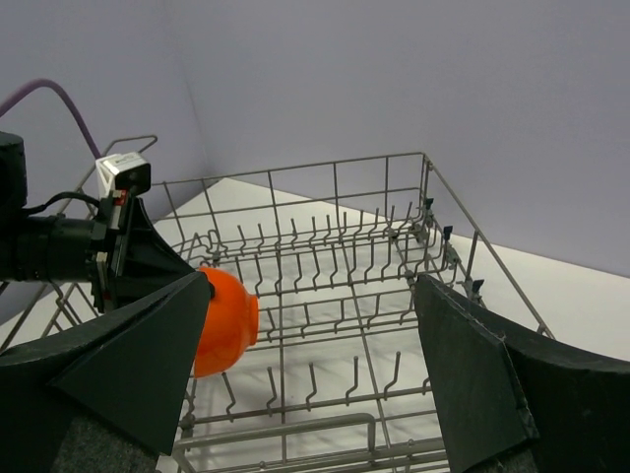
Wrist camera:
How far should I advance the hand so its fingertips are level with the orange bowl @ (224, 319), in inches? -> about 3.3 in
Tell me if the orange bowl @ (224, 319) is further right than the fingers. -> no
